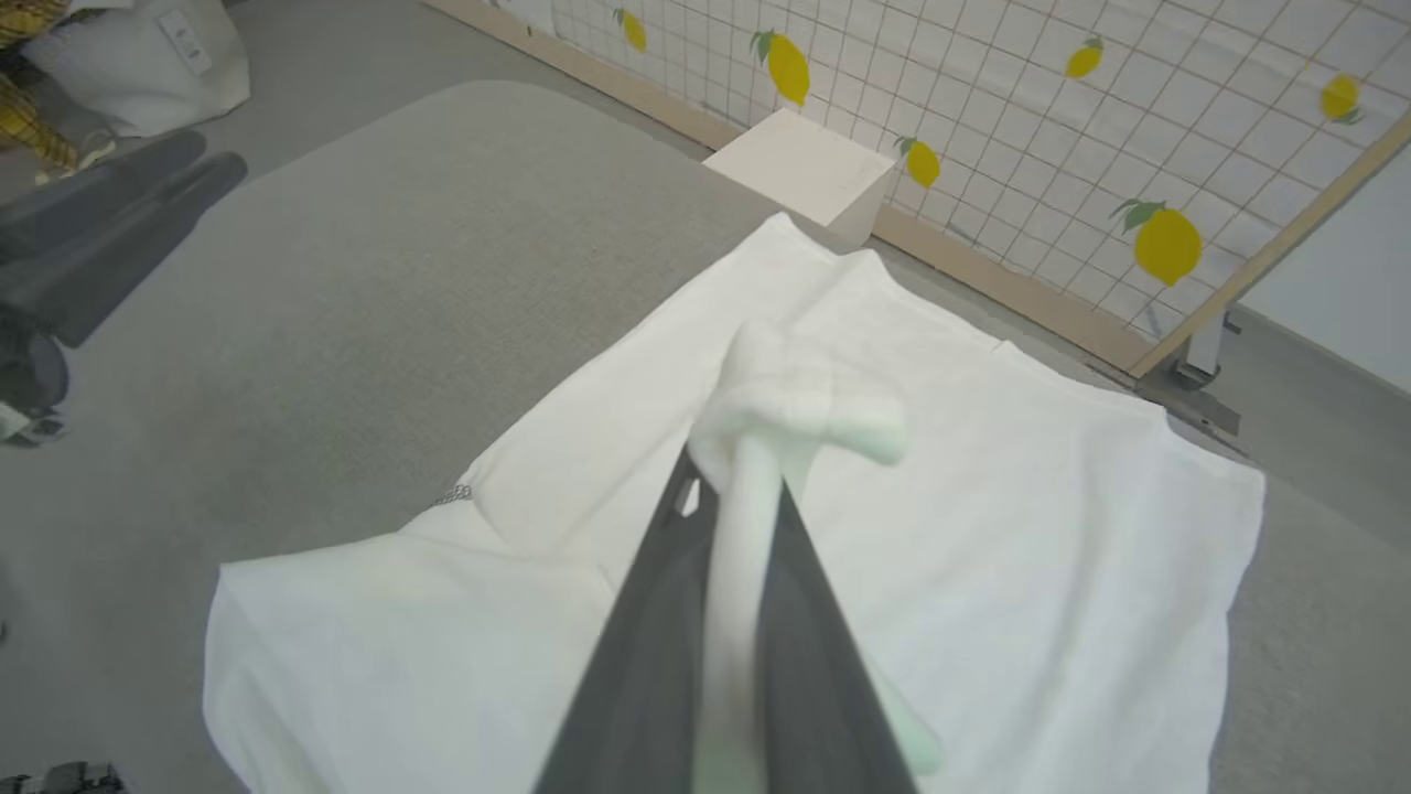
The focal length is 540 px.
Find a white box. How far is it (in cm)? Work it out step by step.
Pixel: (790, 158)
Opposite edges: (741, 136), (880, 205)
Apparent span = √((880 − 741)² + (205 − 136)²) = 155 px
Real span ≈ 24.6 cm
Distance = focal length × real span / apparent span = 540 × 24.6 / 155 = 85.7 cm
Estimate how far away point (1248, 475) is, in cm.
31.3
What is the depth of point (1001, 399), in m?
0.329
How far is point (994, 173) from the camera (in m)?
0.760
